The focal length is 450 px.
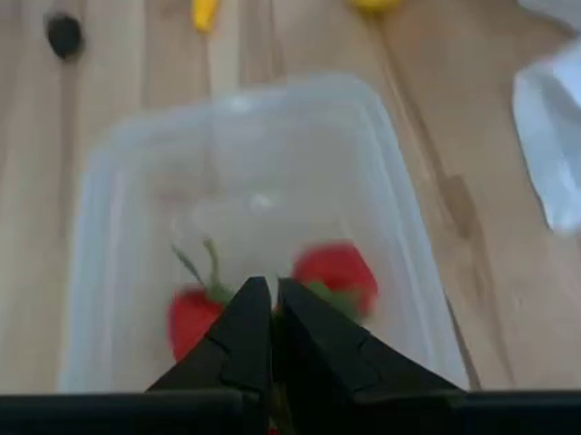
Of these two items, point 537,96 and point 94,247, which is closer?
point 94,247

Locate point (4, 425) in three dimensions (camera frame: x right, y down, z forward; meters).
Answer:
(-0.022, 0.016, 0.032)

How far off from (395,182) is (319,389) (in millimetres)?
96

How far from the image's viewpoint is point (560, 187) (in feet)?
0.630

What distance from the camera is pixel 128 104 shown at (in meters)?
0.258

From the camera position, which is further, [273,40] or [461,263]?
[273,40]

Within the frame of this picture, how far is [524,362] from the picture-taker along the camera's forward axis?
0.563ft

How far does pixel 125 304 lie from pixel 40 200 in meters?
0.095

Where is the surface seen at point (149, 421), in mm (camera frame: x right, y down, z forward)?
(-11, 16, 34)

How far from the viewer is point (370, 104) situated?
168 millimetres

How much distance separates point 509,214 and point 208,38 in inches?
7.51

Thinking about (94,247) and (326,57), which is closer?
(94,247)

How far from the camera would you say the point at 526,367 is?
171 mm

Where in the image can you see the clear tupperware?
[243, 180]

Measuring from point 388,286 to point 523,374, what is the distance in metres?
0.055

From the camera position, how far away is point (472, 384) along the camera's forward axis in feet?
0.561

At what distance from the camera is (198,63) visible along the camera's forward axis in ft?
0.860

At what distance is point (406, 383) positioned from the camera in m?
0.063
